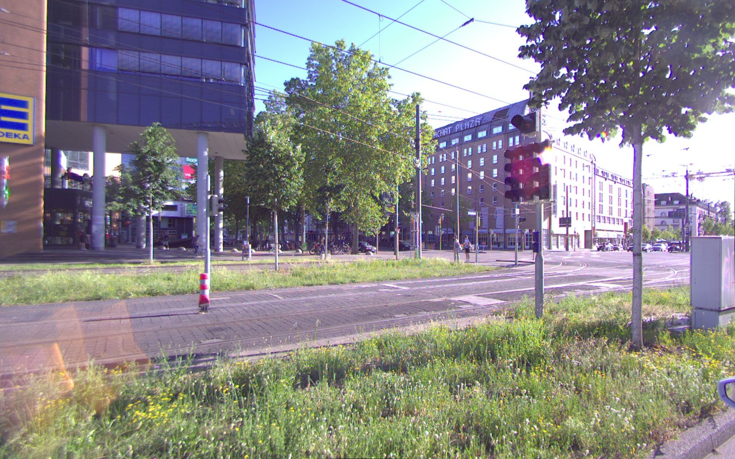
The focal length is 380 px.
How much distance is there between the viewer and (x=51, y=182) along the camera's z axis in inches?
1438

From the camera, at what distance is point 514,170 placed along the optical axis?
7.66 meters

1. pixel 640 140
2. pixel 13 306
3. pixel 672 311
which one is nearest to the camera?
pixel 640 140

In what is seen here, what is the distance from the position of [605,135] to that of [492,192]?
7697 centimetres

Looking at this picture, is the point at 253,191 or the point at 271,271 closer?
the point at 271,271

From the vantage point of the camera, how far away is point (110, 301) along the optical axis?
9584 millimetres

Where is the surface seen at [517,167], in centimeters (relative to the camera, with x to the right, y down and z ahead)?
(298, -125, 762)

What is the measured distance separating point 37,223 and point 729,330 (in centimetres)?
3391

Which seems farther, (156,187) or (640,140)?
(156,187)

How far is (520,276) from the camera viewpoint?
51.0ft

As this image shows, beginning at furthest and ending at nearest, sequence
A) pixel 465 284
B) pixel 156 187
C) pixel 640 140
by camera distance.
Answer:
pixel 156 187
pixel 465 284
pixel 640 140

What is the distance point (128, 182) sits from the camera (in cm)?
2182

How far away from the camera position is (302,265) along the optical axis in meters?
18.3

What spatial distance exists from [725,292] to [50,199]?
39206 mm

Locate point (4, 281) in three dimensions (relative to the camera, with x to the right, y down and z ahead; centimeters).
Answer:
(-1067, 139, 1097)

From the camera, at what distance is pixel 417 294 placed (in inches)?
423

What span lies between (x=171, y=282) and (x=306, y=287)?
13.4 ft

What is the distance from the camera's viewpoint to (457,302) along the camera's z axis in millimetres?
9375

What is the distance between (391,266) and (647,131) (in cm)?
1482

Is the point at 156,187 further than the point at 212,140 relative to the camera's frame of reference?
No

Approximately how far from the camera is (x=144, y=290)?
34.7ft

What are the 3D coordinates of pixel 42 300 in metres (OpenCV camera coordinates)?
(-8.08, 1.61, 9.29)

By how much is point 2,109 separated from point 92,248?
32.6 ft
